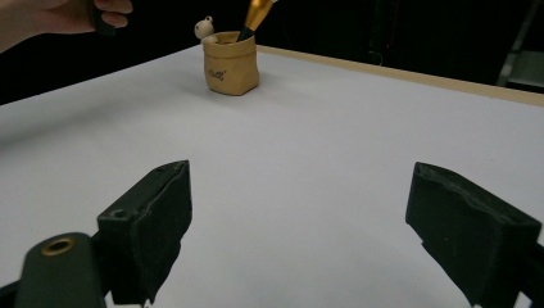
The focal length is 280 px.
Query: Could you tell me the width of the pot?
Result: 7.7 cm
Query: From where this photo was taken, how far away is the pot?
Result: 39.4 cm
